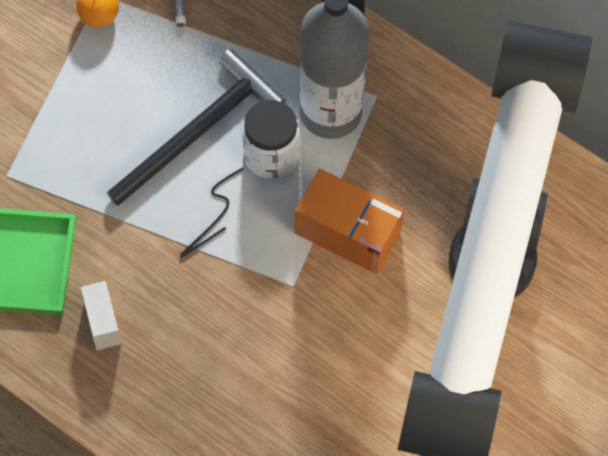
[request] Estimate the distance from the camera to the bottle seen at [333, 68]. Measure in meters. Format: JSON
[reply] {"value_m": 2.46}
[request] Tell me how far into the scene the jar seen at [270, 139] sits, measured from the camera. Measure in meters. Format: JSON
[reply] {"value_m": 2.54}
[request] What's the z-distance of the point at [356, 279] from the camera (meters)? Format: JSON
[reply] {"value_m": 2.57}
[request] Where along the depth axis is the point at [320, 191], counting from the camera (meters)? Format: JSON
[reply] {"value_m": 2.53}
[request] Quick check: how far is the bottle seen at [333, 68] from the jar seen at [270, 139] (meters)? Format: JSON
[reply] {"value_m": 0.14}
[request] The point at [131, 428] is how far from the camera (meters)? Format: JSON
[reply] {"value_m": 2.49}
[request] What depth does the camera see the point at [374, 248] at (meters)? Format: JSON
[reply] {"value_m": 2.50}
